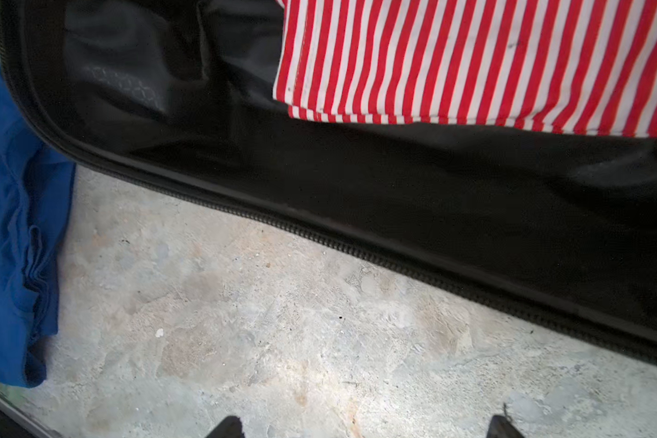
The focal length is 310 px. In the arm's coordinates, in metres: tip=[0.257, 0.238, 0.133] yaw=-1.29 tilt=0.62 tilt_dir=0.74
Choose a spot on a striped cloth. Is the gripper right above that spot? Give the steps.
Striped cloth: pixel (633, 46)
Spot straight below the gripper: (407, 351)
Offset right in the image ~ 0.106 m
Offset up in the image ~ 0.137 m
Image right, in the arm's axes = (cos(yaw), sin(yaw)) = (cos(-1.29), sin(-1.29)) = (0.277, -0.961)
Image up, in the arm's axes = (-sin(yaw), cos(yaw)) = (0.961, 0.277)
Move = offset right * image right + offset up * image up = 0.106 * (0.277, -0.961) + 0.137 * (0.961, 0.277) = (0.161, -0.064) m
Goal = tip + move = (0.257, 0.238) + (0.161, -0.064) = (0.418, 0.174) m
Distance to move = sqrt(0.161**2 + (-0.064)**2) = 0.173 m
Lined up (within 0.02 m)? 0.173 >= 0.02, so no
